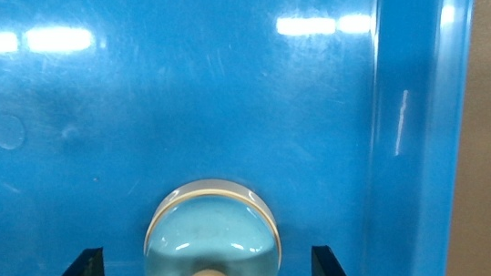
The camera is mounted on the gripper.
[request] In the wrist-mounted camera's frame, is an up or a down shift needed to point at the light blue bell?
[reply] Up.
